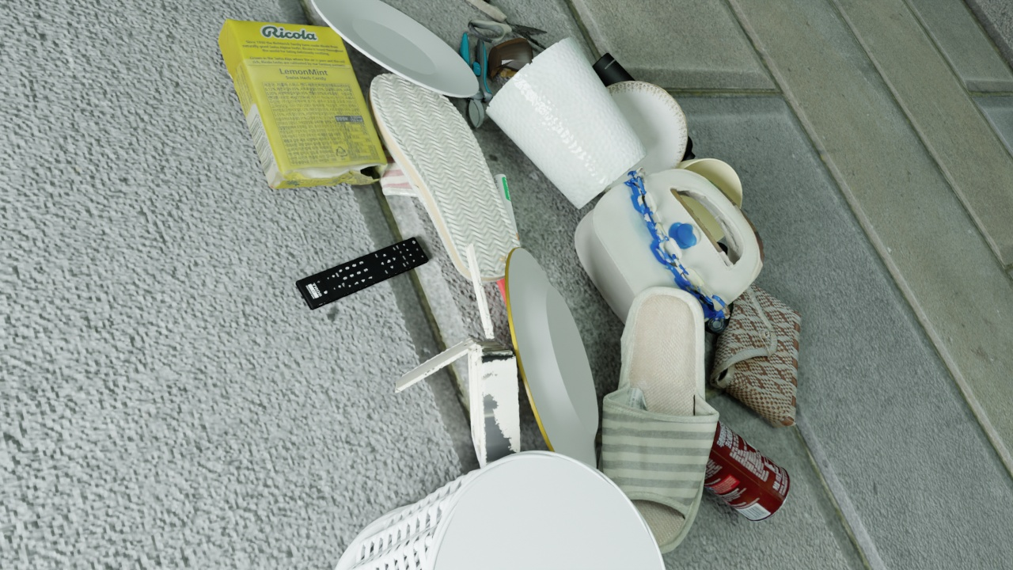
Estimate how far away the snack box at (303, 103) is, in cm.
72.9
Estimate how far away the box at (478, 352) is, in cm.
61.5
